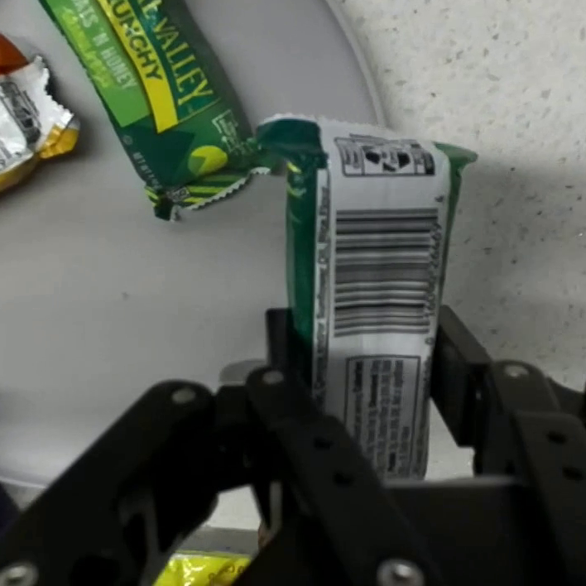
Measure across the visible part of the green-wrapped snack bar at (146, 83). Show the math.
Real size ≈ 4.1 cm
Edges: (105, 106), (211, 49)
Size in the image = √((211 - 105)² + (106 - 49)²) = 120 px
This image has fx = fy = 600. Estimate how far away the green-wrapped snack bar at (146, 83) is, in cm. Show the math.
Depth = focal length · real size / size in the image = 600 · 4.1 / 120 = 20.5 cm
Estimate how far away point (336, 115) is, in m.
0.219
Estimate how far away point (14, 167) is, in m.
0.211
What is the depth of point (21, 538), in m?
0.084
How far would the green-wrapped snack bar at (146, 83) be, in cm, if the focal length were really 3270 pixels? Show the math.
Depth = focal length · real size / size in the image = 3270 · 4.1 / 120 = 111.7 cm
